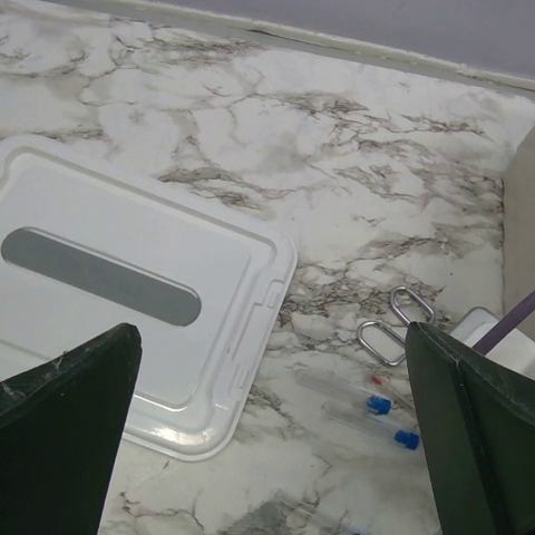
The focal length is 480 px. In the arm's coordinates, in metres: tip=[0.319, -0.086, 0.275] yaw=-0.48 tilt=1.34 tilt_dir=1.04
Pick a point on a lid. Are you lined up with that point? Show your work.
Lid: at (69, 250)
Going straight down, the gripper lands at: (225, 441)
Gap right in the image ≈ -0.139 m
Gap up in the image ≈ 0.148 m
Image right, in the arm's axes = (cos(yaw), sin(yaw)) = (cos(-0.48), sin(-0.48)) = (0.887, -0.462)
Image up, in the arm's axes = (-sin(yaw), cos(yaw)) = (0.462, 0.887)
Move = gap right * image right + gap up * image up = -0.139 * (0.887, -0.462) + 0.148 * (0.462, 0.887) = (-0.055, 0.195) m
New position = tip + move = (0.319, -0.086) + (-0.055, 0.195) = (0.264, 0.109) m
Distance to move = sqrt((-0.055)^2 + 0.195^2) = 0.203 m
Lined up (within 0.02 m)? 0.203 >= 0.02, so no
